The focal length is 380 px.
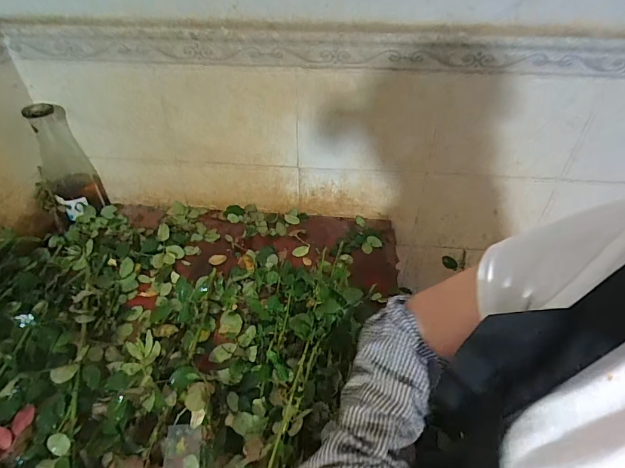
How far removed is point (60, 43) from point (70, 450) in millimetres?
820

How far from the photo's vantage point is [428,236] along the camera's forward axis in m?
1.167

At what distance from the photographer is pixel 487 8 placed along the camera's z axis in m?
0.849

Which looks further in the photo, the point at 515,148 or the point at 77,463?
the point at 515,148

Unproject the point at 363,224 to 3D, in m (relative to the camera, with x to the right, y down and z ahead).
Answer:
(0.148, -0.027, 1.107)

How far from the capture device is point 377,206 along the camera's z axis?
1.112 meters

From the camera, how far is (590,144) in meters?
0.946

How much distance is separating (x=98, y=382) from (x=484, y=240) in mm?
1040

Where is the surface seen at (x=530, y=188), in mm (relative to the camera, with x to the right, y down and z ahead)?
(589, -122, 1028)

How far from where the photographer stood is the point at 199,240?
1.021 metres

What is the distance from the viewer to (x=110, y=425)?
622mm

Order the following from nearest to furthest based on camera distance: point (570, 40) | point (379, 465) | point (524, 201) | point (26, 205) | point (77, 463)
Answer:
point (379, 465)
point (77, 463)
point (570, 40)
point (26, 205)
point (524, 201)

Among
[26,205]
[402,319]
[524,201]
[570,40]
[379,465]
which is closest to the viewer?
[379,465]

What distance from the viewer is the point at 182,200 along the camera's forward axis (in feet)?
3.737

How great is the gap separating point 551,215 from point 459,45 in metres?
0.546

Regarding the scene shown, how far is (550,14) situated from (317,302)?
0.894 m

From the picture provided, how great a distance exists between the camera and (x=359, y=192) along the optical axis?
108.2 cm

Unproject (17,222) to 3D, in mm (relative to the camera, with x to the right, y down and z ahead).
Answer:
(-737, -29, 953)

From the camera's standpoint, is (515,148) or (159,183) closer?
(515,148)

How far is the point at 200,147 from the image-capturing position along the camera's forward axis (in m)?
1.015

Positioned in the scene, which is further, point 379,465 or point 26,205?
point 26,205

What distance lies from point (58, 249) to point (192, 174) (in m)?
0.383

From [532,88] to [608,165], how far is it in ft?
1.045
